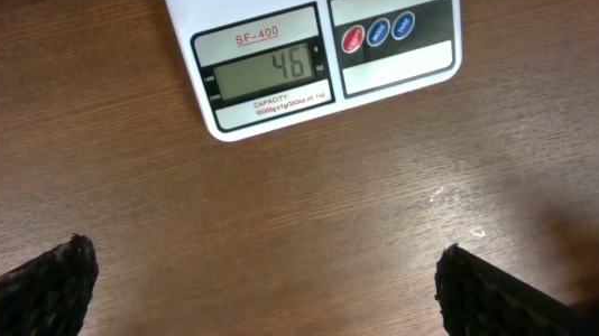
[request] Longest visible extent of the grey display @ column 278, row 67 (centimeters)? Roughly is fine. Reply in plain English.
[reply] The estimate for the length of the grey display @ column 278, row 67 is 5 centimetres.
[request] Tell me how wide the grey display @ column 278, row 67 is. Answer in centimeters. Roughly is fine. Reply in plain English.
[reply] Edge to edge, the grey display @ column 278, row 67 spans 2 centimetres.
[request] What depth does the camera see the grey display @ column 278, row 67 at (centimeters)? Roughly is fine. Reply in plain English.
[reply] In camera coordinates, the grey display @ column 278, row 67 has a depth of 20 centimetres.
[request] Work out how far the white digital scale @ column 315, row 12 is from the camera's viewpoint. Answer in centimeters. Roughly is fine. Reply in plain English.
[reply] From where the picture was taken, the white digital scale @ column 315, row 12 is about 19 centimetres away.
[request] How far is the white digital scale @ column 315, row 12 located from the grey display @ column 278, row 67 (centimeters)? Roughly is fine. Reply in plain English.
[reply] From the white digital scale @ column 315, row 12 to the grey display @ column 278, row 67 it is 3 centimetres.
